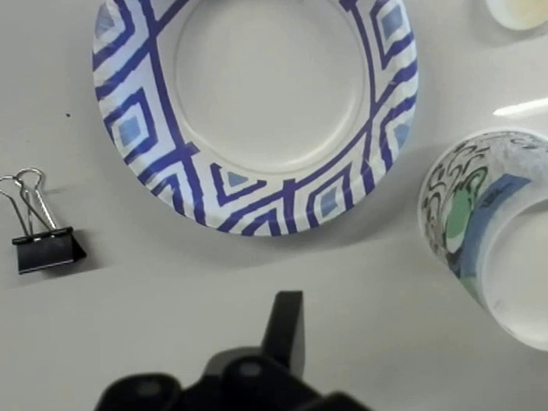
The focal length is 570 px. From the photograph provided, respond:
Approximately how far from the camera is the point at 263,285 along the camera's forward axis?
13.01 inches

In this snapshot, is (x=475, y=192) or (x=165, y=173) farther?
(x=165, y=173)

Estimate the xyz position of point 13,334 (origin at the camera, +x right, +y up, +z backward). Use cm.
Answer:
(-15.4, -7.8, -36.3)

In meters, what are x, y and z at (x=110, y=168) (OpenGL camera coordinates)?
(-0.088, 0.020, -0.331)

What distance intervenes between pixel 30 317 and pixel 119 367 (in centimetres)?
6.0

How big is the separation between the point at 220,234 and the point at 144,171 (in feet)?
0.201

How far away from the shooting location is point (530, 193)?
0.190 meters

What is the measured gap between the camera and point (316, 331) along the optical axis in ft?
1.085

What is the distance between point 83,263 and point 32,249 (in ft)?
0.088

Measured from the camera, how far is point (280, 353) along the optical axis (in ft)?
0.405

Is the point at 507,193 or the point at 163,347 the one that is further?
the point at 163,347

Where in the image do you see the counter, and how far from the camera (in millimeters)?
[193, 305], 340 millimeters

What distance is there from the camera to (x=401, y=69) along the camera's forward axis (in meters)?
0.257

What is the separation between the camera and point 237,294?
1.096 ft

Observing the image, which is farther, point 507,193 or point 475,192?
point 475,192

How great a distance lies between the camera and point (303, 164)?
306 mm

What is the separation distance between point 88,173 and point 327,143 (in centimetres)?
13.3

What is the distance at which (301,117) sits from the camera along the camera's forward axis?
0.303m
